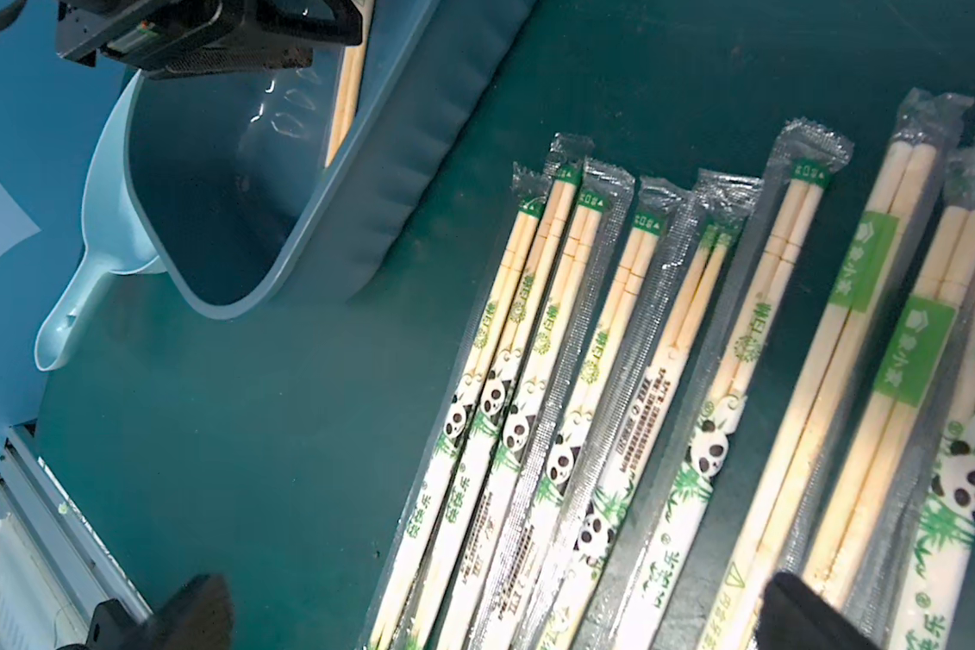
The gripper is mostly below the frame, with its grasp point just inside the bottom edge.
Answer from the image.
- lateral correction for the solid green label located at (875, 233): Right
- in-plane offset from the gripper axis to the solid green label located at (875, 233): 12 cm right, 3 cm up
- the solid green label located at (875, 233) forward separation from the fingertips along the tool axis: 10 cm
